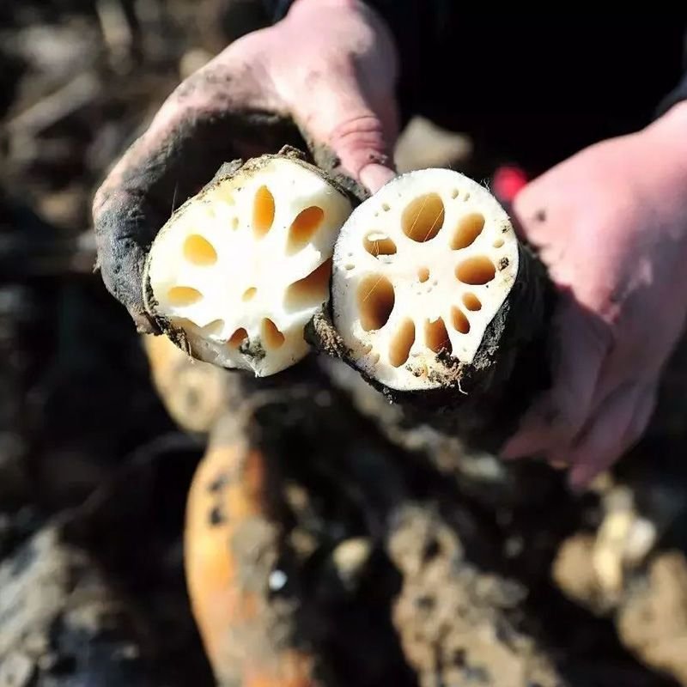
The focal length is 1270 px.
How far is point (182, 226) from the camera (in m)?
0.387
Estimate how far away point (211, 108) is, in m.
0.441
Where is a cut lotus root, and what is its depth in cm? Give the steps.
Pixel: (422, 279)
Endpoints: (390, 389), (455, 173)
Apparent size = √((455 - 390)² + (389 - 173)²) = 226 px
Actual size ≈ 6.7 cm
Depth = focal length × actual size / apparent size = 1270 × 6.7 / 226 = 37.7 cm
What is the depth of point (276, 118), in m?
0.447
